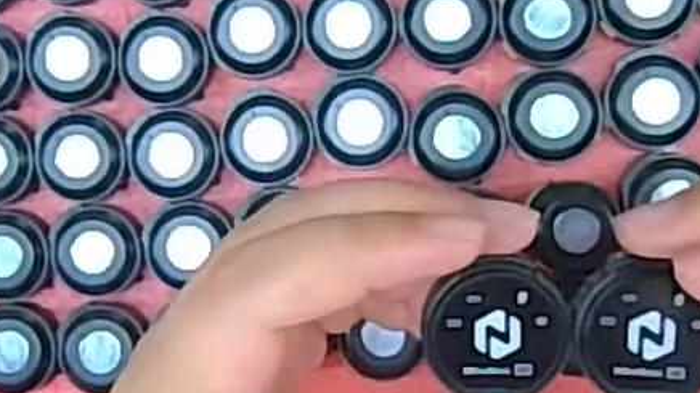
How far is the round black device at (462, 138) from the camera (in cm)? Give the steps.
Edges: (458, 92), (458, 185)
Physical size ≈ 2.9 cm
Apparent size = 185 − 92 = 93 px
Focal length ≈ 1020 px
Depth = focal length × physical size / apparent size = 1020 × 2.9 / 93 = 31.8 cm
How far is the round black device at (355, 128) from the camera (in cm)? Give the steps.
Edges: (360, 77), (360, 167)
Physical size ≈ 2.9 cm
Apparent size = 167 − 77 = 90 px
Depth = focal length × physical size / apparent size = 1020 × 2.9 / 90 = 32.9 cm
